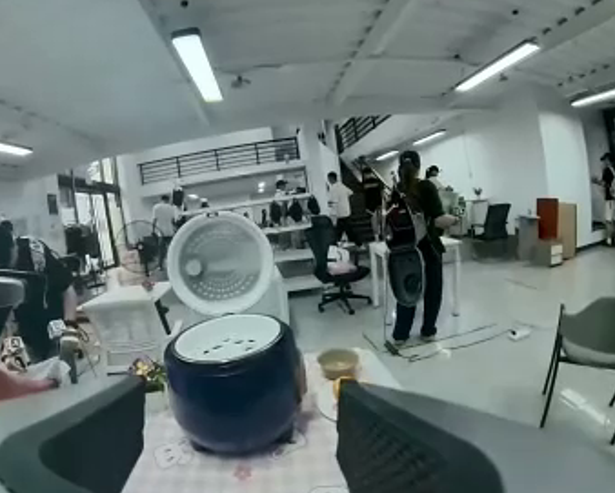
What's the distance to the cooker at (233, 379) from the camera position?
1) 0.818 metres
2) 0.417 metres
2) 0.417 metres

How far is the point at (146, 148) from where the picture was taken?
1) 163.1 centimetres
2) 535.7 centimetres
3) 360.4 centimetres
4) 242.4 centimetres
3) 360.4 centimetres

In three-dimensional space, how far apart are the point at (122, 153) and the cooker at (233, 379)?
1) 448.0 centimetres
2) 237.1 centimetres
1) 448.0 centimetres

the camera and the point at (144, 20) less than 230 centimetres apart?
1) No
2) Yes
2) Yes

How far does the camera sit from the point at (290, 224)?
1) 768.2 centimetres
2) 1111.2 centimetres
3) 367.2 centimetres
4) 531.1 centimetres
3) 367.2 centimetres

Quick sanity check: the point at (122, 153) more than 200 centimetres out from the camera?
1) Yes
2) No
1) Yes

